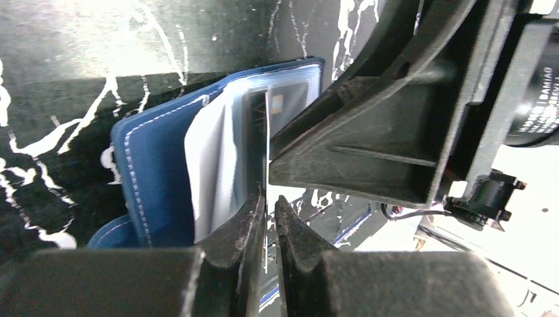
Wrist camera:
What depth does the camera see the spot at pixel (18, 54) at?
91 millimeters
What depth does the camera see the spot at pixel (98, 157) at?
120 millimeters
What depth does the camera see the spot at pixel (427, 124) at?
136 millimeters
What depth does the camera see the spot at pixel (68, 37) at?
98 millimeters
